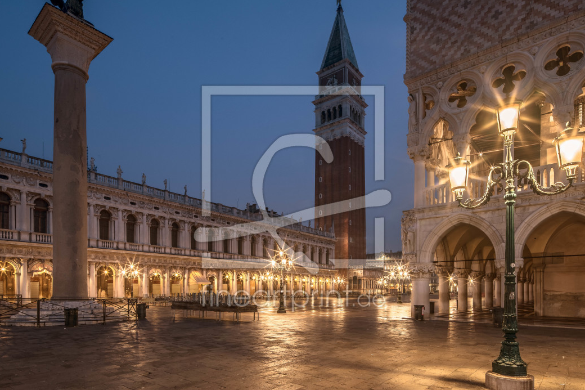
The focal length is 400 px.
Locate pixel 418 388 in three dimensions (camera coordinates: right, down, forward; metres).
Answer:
(2.16, 3.33, 6.79)

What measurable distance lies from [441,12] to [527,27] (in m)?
3.92

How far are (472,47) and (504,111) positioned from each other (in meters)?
11.5

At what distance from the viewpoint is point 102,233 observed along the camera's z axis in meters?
37.0

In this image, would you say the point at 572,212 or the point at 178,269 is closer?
the point at 572,212

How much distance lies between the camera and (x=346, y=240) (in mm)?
73422

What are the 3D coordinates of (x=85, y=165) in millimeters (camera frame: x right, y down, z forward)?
(-8412, -1203, 16136)

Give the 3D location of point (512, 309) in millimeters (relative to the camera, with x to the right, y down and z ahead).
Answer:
(3835, 1994, 6888)

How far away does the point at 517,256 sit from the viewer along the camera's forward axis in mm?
14737

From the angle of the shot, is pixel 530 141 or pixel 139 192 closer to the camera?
pixel 530 141

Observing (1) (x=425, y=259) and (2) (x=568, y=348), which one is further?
(1) (x=425, y=259)

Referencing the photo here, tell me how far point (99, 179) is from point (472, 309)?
108ft

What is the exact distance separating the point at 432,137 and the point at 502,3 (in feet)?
19.6

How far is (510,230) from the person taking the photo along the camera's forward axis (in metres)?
7.21

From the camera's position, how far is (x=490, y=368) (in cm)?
810

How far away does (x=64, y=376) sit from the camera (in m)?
7.45

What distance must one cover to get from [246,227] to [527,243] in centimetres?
3787

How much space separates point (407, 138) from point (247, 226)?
36393 mm

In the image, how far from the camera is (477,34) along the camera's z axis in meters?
16.9

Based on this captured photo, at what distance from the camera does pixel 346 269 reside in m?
72.3

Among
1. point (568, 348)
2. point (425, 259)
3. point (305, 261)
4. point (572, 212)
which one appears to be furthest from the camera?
point (305, 261)

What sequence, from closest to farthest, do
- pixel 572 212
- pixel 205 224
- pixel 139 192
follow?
pixel 572 212
pixel 139 192
pixel 205 224

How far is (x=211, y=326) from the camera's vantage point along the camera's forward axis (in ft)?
53.5
